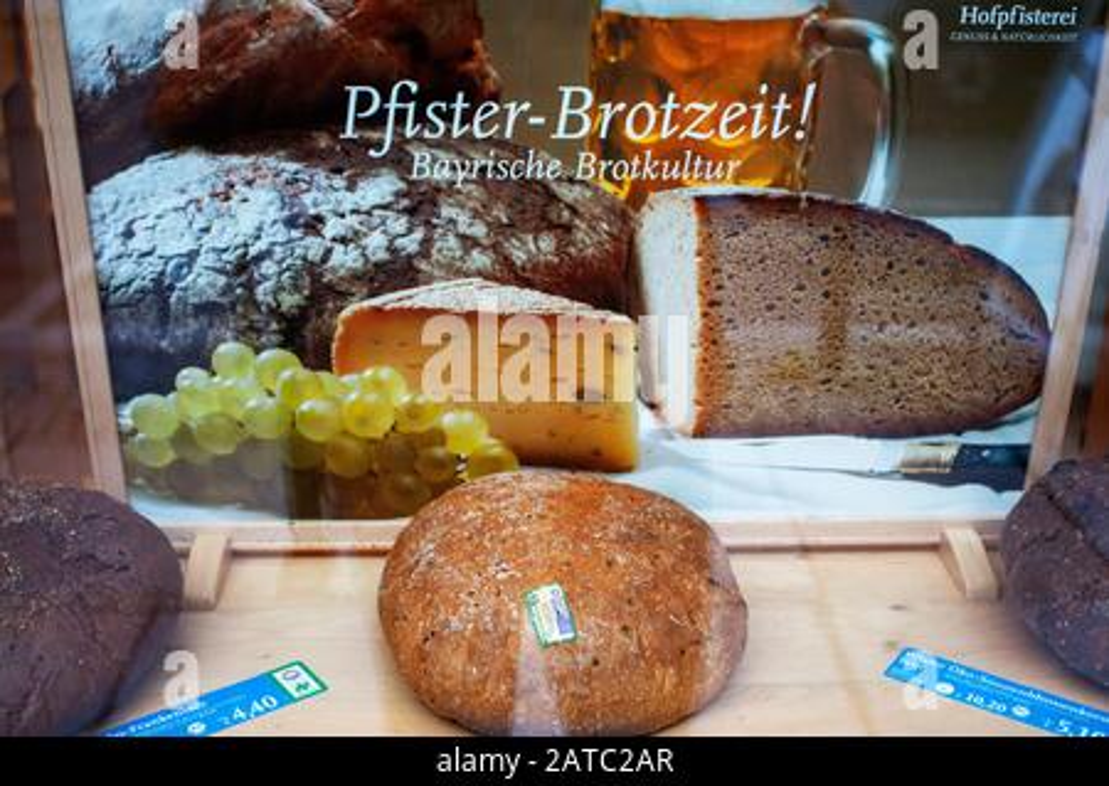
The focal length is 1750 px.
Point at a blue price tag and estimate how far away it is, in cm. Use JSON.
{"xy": [230, 705], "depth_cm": 110.2}
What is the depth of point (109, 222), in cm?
115.7
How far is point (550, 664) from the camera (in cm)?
105.7
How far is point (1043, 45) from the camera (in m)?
1.127
